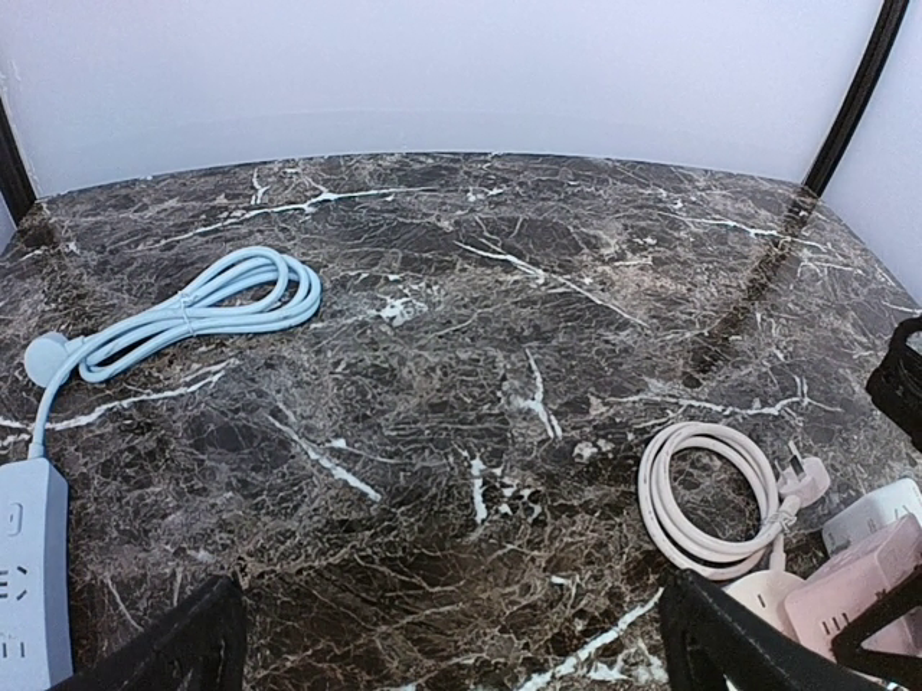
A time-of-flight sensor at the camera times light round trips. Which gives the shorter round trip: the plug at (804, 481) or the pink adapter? The pink adapter
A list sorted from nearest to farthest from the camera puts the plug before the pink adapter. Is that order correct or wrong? Wrong
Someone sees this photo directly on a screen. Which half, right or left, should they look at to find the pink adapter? Right
